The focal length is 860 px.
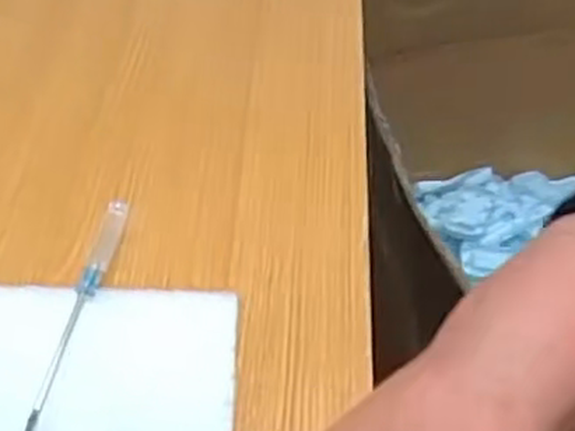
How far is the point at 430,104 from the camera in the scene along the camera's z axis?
1.364m

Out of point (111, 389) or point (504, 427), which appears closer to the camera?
point (504, 427)

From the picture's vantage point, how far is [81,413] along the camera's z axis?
35.2 centimetres

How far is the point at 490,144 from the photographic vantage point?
1445mm

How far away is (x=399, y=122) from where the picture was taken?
1377 millimetres

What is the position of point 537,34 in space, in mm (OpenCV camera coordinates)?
(371, -269, 1299)

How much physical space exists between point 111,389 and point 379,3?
0.918 m

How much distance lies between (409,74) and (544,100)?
0.248 m

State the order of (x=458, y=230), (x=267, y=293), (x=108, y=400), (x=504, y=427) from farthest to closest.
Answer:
(x=458, y=230), (x=267, y=293), (x=108, y=400), (x=504, y=427)

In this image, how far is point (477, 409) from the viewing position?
0.764 ft

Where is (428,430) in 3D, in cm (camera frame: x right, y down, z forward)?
(3.6, 5.5, 22.5)

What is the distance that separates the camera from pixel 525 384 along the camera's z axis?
24.2 centimetres

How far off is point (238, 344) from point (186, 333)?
0.93 inches

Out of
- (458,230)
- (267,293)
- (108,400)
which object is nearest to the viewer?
(108,400)

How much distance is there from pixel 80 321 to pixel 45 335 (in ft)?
0.053

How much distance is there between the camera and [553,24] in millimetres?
1287

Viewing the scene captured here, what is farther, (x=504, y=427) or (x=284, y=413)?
(x=284, y=413)

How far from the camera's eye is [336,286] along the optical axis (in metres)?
0.405

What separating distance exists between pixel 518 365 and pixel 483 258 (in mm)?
988

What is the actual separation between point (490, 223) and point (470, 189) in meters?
0.073

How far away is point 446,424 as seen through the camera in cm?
22.7

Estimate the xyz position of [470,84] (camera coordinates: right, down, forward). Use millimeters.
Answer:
(283, -202, 1351)
